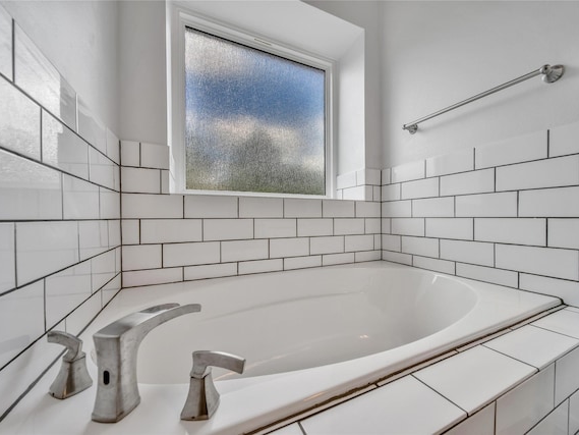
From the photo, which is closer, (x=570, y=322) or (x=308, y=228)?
(x=570, y=322)

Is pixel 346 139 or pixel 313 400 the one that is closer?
pixel 313 400

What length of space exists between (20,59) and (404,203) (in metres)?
1.41

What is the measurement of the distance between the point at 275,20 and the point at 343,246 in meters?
1.24

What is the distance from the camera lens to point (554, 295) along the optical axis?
791 millimetres

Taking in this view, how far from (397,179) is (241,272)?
0.96 m

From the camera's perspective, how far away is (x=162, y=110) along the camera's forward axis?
1068 millimetres

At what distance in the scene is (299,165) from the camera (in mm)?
1575

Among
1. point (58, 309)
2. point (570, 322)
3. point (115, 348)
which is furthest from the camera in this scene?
point (570, 322)

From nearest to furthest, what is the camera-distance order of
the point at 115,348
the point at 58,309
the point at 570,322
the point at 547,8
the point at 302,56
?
1. the point at 115,348
2. the point at 58,309
3. the point at 570,322
4. the point at 547,8
5. the point at 302,56

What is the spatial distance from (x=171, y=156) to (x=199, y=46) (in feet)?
2.19

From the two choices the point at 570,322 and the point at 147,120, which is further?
the point at 147,120

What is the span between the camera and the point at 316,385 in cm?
41

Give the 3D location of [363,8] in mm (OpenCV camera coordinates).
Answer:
(425, -1183, 1433)

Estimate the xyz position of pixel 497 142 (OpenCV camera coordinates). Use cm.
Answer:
(80, -29, 94)

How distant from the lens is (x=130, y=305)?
2.78ft

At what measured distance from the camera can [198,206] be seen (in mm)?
1115

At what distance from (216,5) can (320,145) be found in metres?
0.88

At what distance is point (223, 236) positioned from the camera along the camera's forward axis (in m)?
1.16

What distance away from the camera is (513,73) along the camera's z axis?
90 cm

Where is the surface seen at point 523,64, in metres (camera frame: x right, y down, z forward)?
(0.83, -0.54, 0.87)

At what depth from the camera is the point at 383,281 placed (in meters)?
1.25

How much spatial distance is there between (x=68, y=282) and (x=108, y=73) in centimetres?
72
